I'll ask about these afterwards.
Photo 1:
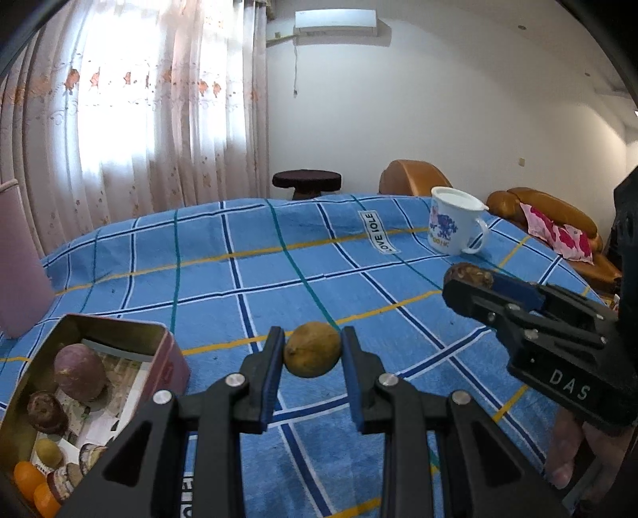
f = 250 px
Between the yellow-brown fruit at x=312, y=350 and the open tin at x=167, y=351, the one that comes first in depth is the yellow-brown fruit.
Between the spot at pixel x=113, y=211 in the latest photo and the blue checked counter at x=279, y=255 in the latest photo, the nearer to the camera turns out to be the blue checked counter at x=279, y=255 in the latest photo.
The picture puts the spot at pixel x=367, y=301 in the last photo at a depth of 10.3 in.
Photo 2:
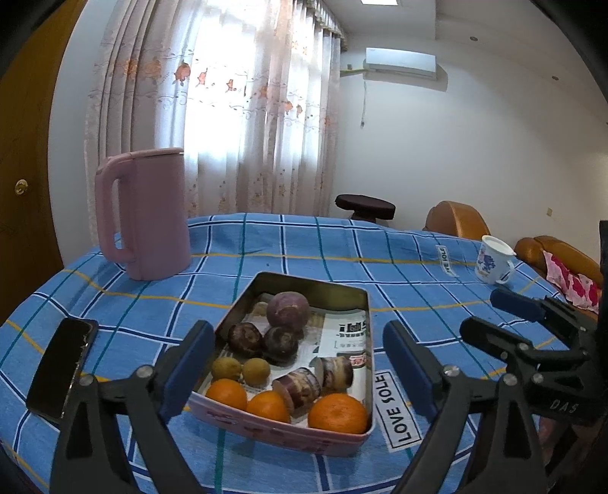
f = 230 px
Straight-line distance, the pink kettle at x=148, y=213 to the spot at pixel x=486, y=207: 115.9 in.
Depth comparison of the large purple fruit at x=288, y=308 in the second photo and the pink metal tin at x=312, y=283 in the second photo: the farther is the pink metal tin.
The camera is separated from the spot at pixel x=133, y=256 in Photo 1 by 11.7 in.
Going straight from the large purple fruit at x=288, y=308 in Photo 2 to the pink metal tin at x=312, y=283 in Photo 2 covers 2.7 in.
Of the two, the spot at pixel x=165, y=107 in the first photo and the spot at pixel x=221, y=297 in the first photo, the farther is the spot at pixel x=165, y=107 in the first photo.
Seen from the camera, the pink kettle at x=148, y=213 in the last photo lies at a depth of 12.0 in.
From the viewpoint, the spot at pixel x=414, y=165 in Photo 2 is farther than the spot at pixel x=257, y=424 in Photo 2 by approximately 81.0 in.
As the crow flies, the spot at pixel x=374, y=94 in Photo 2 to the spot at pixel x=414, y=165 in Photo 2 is 37.6 in.
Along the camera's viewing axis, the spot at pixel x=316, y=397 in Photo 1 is 6.4 in out.
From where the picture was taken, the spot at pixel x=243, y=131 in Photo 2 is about 50.0 in away.
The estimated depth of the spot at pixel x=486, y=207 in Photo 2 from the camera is 76.3 in.
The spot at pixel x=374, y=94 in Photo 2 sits 80.8 in from the camera.
